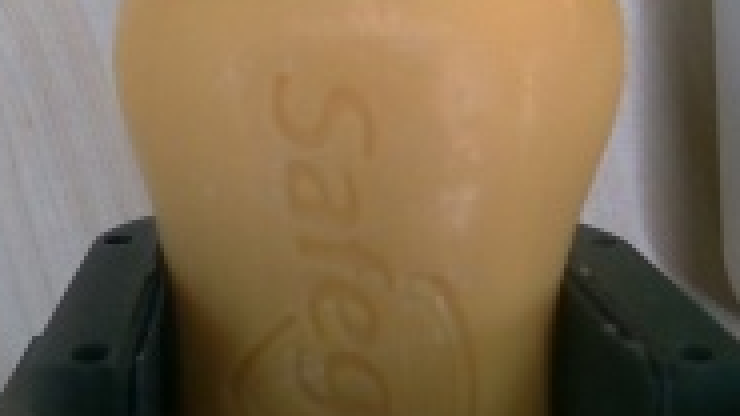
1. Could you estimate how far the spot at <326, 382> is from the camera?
approximately 7.9 centimeters
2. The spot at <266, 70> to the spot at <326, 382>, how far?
approximately 2.9 centimeters
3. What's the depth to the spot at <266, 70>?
approximately 7.3 centimeters
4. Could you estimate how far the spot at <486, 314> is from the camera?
approximately 7.9 centimeters
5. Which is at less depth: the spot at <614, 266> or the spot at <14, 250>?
the spot at <614, 266>
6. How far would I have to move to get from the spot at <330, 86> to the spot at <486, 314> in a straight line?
approximately 2.5 centimeters
